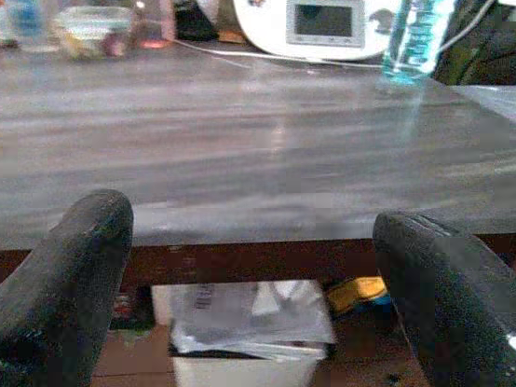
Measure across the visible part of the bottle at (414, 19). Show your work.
Physical size ~ 7.5 cm
Edges: (397, 14), (445, 30)
Size in the image = sqrt((445 - 397)**2 + (30 - 14)**2) = 51 px
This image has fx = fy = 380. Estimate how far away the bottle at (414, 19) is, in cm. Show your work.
Distance from the camera = focal length * physical size / size in the image = 380 * 7.5 / 51 = 55.9 cm
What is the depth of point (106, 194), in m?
0.096
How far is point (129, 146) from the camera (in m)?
0.344
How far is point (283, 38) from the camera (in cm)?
59.9
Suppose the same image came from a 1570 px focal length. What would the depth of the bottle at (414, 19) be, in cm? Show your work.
Distance from the camera = focal length * physical size / size in the image = 1570 * 7.5 / 51 = 230.9 cm
